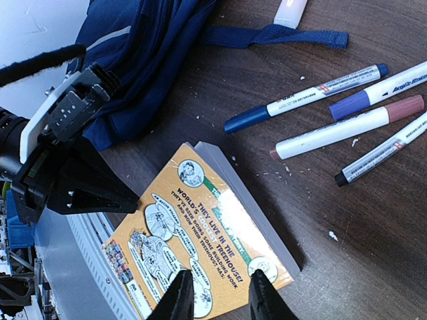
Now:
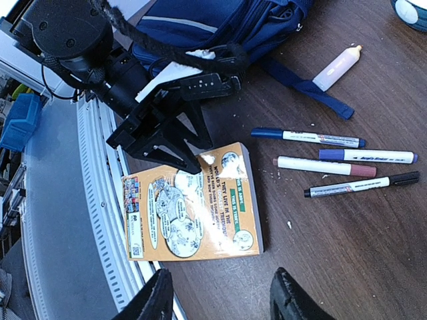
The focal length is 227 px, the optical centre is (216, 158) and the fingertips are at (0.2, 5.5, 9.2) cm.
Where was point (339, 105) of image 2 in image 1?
[325, 33]
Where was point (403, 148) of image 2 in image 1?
out of view
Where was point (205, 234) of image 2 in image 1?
[212, 280]
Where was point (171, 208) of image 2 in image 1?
[161, 262]
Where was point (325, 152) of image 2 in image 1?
[339, 106]
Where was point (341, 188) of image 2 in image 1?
[388, 148]
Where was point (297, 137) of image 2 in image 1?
[290, 103]
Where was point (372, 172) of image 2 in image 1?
[419, 103]
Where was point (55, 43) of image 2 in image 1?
out of view
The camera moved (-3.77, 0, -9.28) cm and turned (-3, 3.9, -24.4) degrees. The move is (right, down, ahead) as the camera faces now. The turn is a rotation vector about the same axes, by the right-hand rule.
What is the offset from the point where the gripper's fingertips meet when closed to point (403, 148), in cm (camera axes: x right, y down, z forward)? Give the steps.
Same point in image 1: out of view, so can't triangulate
Estimated depth ≈ 20.4 cm
Right of the camera ≈ 22.0 cm
Down from the camera ≈ -1.2 cm
Offset = (right, down, depth) - fingertips = (22.0, -1.2, 20.4) - (0.2, 5.5, 9.2) = (21.8, -6.7, 11.2) cm
Between the fingers? no
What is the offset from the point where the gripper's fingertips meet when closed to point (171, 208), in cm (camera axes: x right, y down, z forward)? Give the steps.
Same point in image 1: (161, 262)
Lens distortion: too large to triangulate
Estimated depth ≈ 28.4 cm
Right of the camera ≈ -5.8 cm
Down from the camera ≈ 6.4 cm
Offset = (right, down, depth) - fingertips = (-5.8, 6.4, 28.4) - (0.2, 5.5, 9.2) = (-6.0, 0.9, 19.2) cm
Between the fingers? no
